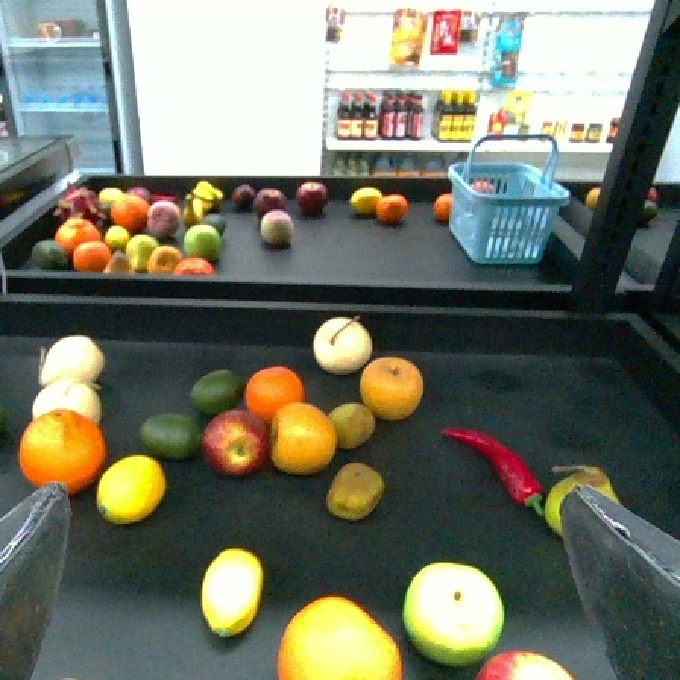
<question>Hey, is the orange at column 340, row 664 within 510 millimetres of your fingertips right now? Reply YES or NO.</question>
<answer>YES</answer>
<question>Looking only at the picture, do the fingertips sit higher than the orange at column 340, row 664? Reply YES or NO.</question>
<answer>YES</answer>
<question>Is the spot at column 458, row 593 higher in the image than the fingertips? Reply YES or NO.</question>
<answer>NO</answer>
